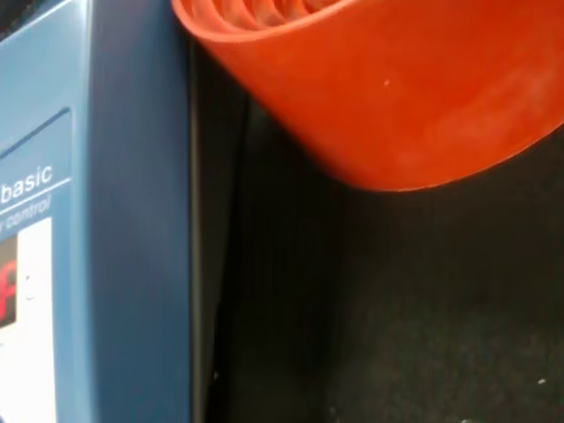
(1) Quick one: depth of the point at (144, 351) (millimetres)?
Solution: About 133 millimetres from the camera.
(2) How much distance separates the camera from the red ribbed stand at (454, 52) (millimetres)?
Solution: Roughly 137 millimetres from the viewpoint.
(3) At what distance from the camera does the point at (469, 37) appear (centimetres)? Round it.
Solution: I'd say 14 centimetres.
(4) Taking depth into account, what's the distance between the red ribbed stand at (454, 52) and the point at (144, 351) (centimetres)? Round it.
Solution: Somewhere around 7 centimetres.
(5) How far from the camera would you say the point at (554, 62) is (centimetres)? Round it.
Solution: Depth: 14 centimetres.
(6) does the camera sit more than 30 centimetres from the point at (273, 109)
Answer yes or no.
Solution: No
